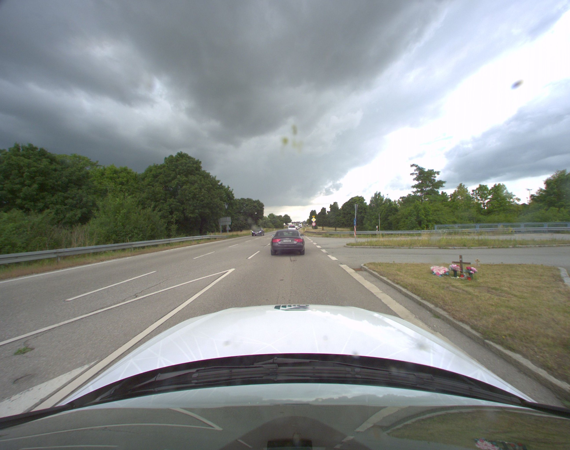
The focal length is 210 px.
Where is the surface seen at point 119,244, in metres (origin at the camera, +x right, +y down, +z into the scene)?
(-9.47, 1.12, 11.88)

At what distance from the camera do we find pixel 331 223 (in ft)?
251

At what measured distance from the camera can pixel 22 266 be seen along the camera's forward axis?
25.0ft

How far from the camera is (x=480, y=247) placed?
13.4 m

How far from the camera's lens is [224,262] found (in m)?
9.48

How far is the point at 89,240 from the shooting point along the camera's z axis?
13.2 metres

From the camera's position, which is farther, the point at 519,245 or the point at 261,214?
the point at 261,214

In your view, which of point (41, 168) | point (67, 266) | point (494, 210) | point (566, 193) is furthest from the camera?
point (494, 210)

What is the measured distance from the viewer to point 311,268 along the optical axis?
7670mm

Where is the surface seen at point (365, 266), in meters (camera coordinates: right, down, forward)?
(2.63, 1.46, 7.32)

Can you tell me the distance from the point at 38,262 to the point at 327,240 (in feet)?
64.6

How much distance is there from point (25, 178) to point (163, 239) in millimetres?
14564

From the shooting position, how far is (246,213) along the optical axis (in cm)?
6047

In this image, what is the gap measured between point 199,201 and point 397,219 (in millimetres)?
27902

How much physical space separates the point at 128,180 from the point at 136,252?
2392cm

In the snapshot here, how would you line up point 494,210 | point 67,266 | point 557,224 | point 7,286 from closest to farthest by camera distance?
1. point 7,286
2. point 67,266
3. point 557,224
4. point 494,210

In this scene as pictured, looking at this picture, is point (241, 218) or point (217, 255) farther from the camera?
point (241, 218)

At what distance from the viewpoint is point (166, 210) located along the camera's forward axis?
25.2 meters

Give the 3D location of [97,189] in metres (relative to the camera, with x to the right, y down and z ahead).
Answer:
(-26.80, -4.73, 29.87)

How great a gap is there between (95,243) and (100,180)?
78.4 ft

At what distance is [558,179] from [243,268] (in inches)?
1927

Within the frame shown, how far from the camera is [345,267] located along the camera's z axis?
782 cm

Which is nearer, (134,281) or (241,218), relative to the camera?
(134,281)
